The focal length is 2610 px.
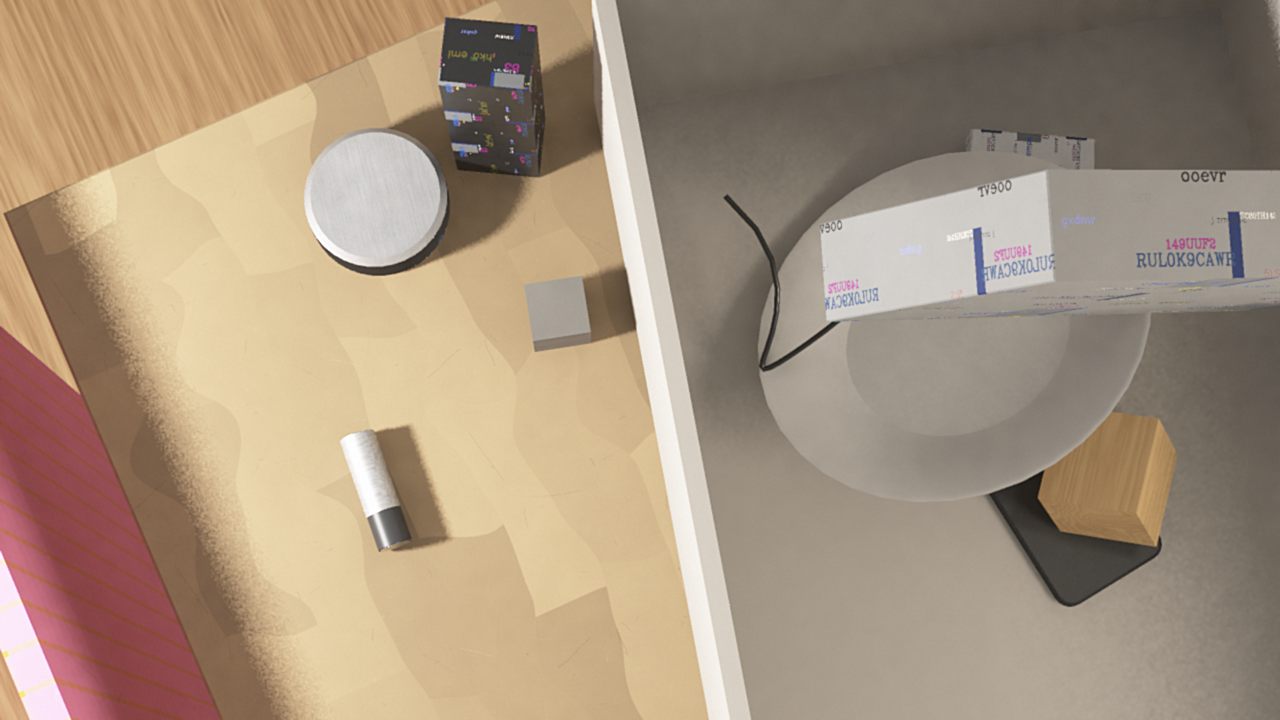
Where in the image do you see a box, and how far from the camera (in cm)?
[1062,248], 119.3 cm

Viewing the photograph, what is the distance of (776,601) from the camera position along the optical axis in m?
1.537

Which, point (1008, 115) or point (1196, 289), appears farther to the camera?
point (1008, 115)

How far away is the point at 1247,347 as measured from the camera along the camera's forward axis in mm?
1568

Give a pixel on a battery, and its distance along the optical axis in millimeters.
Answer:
(376, 490), 1528 millimeters

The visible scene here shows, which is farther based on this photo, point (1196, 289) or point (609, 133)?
point (609, 133)

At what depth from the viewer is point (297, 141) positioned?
1589mm

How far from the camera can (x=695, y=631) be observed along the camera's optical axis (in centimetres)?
150.4

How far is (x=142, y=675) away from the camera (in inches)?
69.22

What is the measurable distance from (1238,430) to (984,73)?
265 millimetres

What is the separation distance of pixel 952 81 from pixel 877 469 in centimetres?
26.7

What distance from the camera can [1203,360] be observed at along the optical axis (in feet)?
5.139

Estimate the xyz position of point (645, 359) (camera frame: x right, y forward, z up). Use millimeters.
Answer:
(3, 1527, 0)

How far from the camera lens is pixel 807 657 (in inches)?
60.26

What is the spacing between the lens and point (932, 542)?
5.066 ft

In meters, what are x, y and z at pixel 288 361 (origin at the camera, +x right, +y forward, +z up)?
(-0.211, 1.563, -0.001)

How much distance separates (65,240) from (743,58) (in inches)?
16.67

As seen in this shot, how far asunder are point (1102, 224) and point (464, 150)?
1.525 feet

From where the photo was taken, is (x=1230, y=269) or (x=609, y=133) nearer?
(x=1230, y=269)
